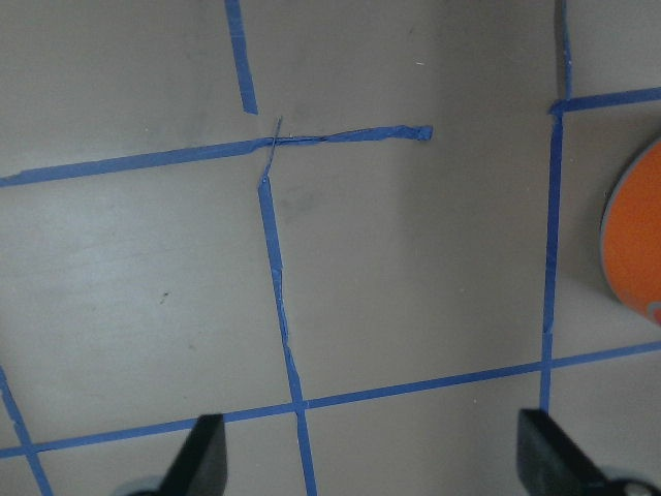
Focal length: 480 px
camera-to-spot at pixel (132, 115) distance: 34.7 cm
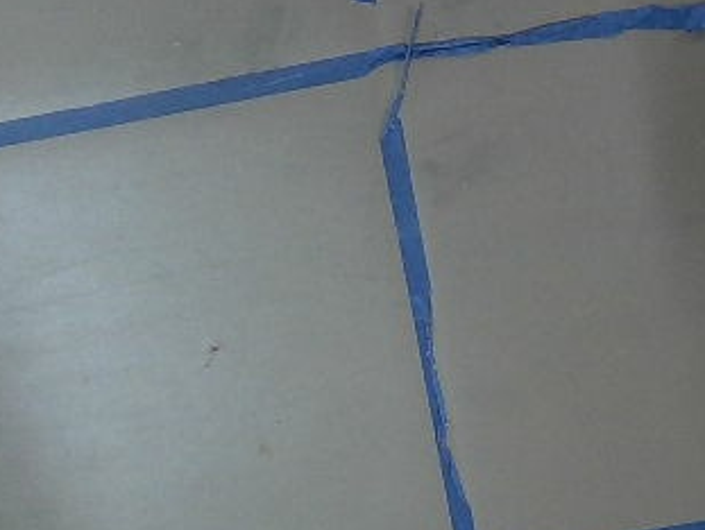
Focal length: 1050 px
camera-to-spot at pixel (218, 146) distance: 43.4 cm
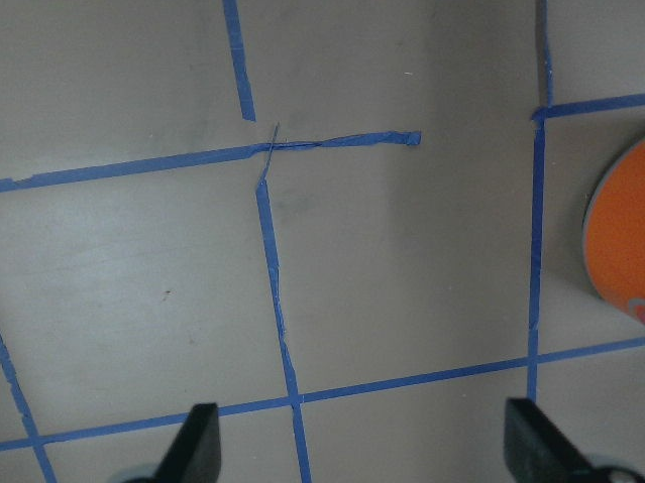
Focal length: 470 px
camera-to-spot at pixel (477, 41) distance: 36.7 cm
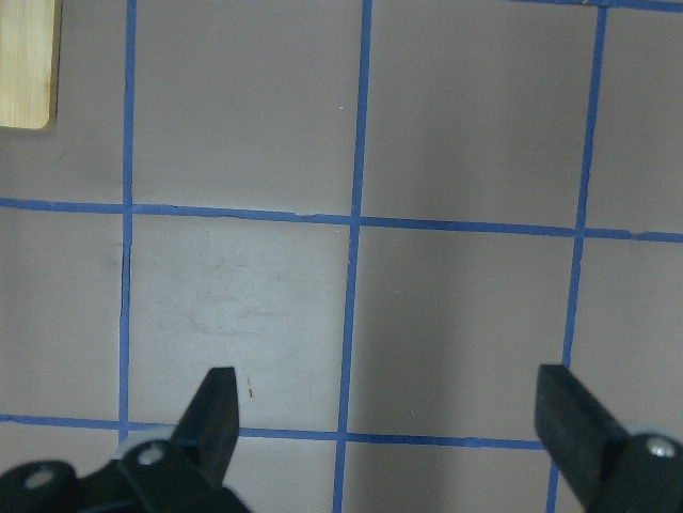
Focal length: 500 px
camera-to-spot at pixel (566, 290) distance: 53.5 cm
